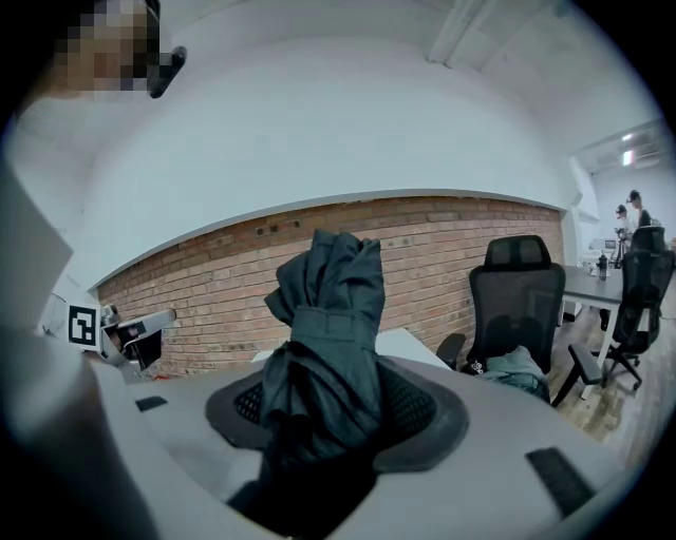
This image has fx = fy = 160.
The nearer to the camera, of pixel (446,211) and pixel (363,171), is pixel (363,171).
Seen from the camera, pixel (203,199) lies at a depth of 57.6 cm.
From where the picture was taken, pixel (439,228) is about 77.6 cm away.
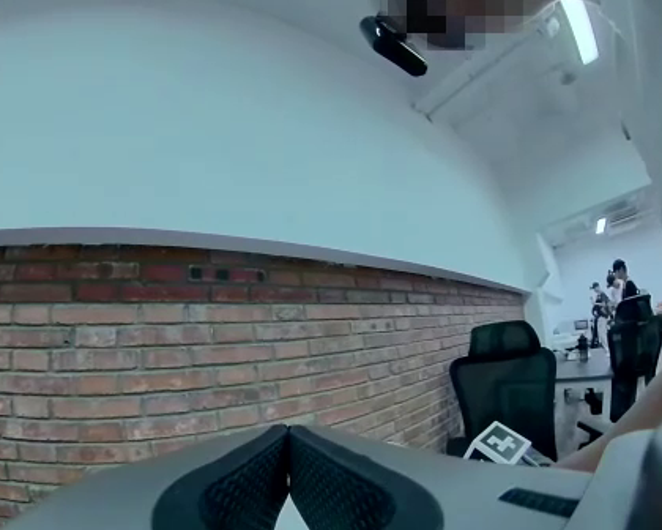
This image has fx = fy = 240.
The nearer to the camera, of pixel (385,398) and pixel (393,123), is pixel (385,398).
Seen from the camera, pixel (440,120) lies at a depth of 210.4 cm.
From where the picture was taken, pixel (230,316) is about 59.6 cm away.
